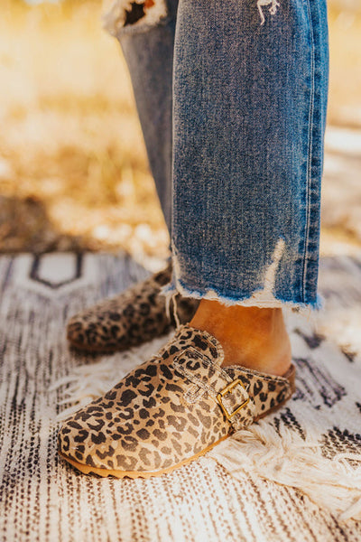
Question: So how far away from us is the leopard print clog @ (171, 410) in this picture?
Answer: 62.6 cm

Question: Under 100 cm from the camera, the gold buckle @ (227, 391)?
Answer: yep

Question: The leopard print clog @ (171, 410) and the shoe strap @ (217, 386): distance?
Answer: 5.2 cm

